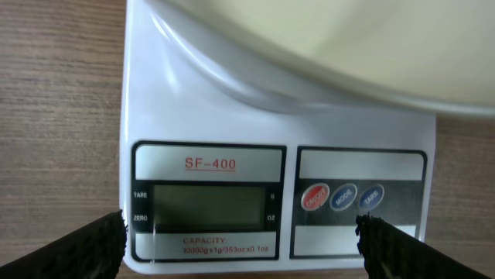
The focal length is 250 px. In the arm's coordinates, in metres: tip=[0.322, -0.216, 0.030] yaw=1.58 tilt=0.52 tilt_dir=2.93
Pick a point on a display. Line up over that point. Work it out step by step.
Display: at (208, 205)
Spot straight below the gripper: (240, 216)
Gap right in the picture ≈ -0.014 m
Gap up in the picture ≈ 0.005 m
Picture right, in the arm's axes = (cos(yaw), sin(yaw)) = (cos(1.58), sin(1.58)) = (-0.009, 1.000)
Picture up, in the arm's axes = (-sin(yaw), cos(yaw)) = (-1.000, -0.009)
Move = gap right * picture right + gap up * picture up = -0.014 * (-0.009, 1.000) + 0.005 * (-1.000, -0.009) = (-0.005, -0.014) m
New position = tip + move = (0.322, -0.216) + (-0.005, -0.014) = (0.317, -0.230) m
Length of the move = sqrt((-0.005)^2 + (-0.014)^2) = 0.015 m
Lined up to begin with (within 0.02 m)? 0.015 < 0.02, so yes
